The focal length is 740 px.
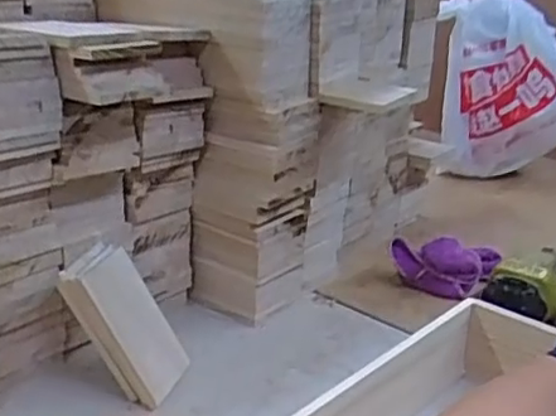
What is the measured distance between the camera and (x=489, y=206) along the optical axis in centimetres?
104.2

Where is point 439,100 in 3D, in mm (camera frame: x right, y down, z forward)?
(279, -187, 1278)

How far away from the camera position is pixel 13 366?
0.624m

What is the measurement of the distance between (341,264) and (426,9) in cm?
34.9

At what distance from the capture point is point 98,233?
0.662 meters

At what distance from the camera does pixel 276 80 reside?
0.676m

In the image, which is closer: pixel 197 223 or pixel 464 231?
pixel 197 223

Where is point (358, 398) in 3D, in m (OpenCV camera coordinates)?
(0.058, 0.138, 0.531)

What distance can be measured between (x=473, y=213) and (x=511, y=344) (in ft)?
1.392

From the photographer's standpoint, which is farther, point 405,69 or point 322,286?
point 405,69

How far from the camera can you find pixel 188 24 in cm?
68.8

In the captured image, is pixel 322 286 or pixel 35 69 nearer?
pixel 35 69

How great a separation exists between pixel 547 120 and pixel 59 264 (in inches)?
29.50

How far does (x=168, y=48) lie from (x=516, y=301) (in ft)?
1.322

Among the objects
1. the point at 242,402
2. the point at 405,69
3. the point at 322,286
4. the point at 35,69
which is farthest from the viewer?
the point at 405,69

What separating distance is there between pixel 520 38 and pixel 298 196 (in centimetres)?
54.9

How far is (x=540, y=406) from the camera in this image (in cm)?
33.2

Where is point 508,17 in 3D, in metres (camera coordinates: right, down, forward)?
(0.338, -0.280, 1.083)

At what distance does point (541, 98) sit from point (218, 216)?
57.6 centimetres

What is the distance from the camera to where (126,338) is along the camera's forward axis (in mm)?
598

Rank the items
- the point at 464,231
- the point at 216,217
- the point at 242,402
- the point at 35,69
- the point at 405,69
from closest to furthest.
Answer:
the point at 35,69, the point at 242,402, the point at 216,217, the point at 405,69, the point at 464,231

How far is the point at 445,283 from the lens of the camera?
794 mm

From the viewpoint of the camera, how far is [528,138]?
109.0 cm
